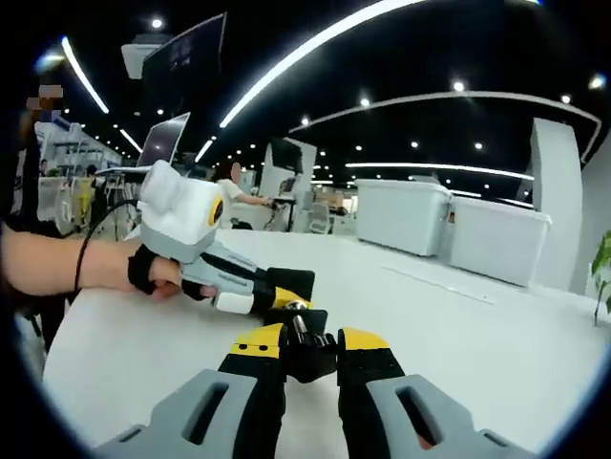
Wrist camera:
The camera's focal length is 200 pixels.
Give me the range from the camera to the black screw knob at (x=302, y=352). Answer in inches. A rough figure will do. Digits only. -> 4
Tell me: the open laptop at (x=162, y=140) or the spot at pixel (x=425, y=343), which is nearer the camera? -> spot at pixel (x=425, y=343)
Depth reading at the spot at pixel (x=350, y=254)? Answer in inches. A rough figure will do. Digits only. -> 23
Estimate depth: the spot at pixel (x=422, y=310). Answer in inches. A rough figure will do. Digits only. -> 10
